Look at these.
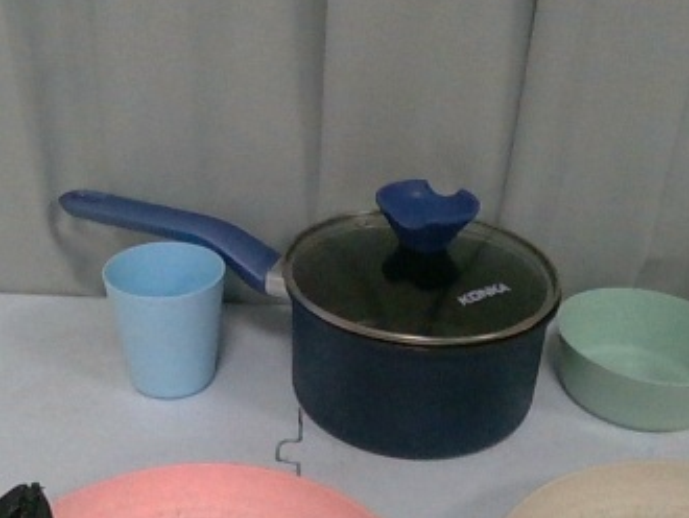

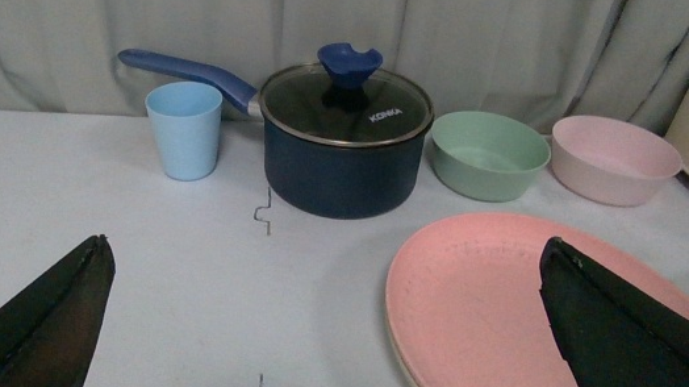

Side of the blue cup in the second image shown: left.
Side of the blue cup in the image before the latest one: left.
